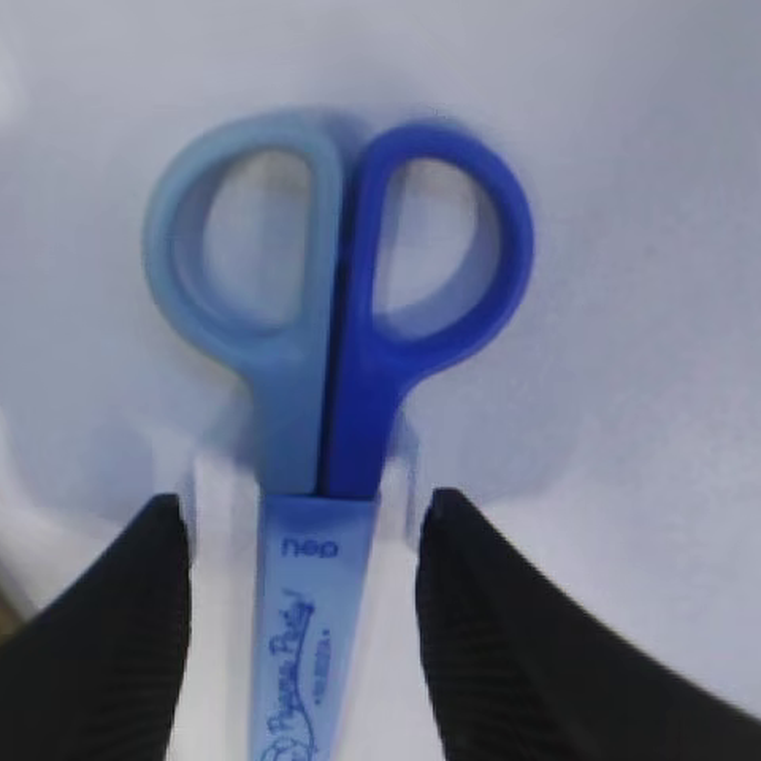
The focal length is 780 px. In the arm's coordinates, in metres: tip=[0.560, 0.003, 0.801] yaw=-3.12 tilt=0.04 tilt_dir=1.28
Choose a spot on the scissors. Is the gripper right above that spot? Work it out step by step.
Scissors: pixel (327, 376)
Going straight down, the gripper lands at: (300, 514)
Gap right in the image ≈ 0.005 m
Gap up in the image ≈ 0.024 m
Image right, in the arm's axes = (cos(yaw), sin(yaw)) = (cos(-3.12), sin(-3.12)) = (-1.000, -0.022)
Image up, in the arm's axes = (-sin(yaw), cos(yaw)) = (0.022, -1.000)
Move = gap right * image right + gap up * image up = 0.005 * (-1.000, -0.022) + 0.024 * (0.022, -1.000) = (-0.004, -0.024) m
Goal = tip + move = (0.560, 0.003) + (-0.004, -0.024) = (0.556, -0.021) m
Length of the move = sqrt((-0.004)^2 + (-0.024)^2) = 0.024 m
Lined up (within 0.02 m)? 0.024 >= 0.02, so no
